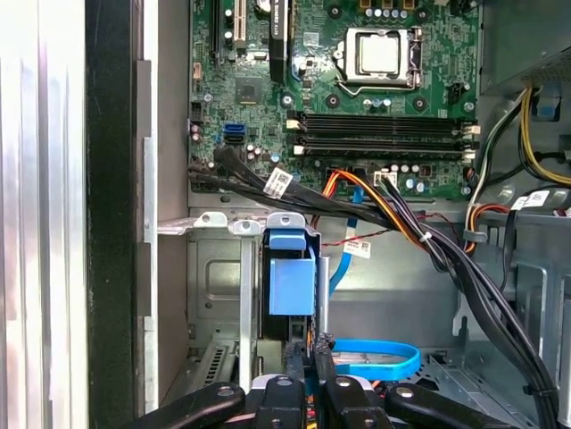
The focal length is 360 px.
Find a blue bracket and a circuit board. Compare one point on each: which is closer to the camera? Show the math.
Blue bracket: at (397, 371), depth: about 16.2 cm
Circuit board: at (235, 89), depth: about 29.4 cm
Depths: 16.2 < 29.4
Answer: blue bracket
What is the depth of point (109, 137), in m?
0.14
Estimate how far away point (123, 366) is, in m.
0.15
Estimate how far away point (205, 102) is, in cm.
29.2
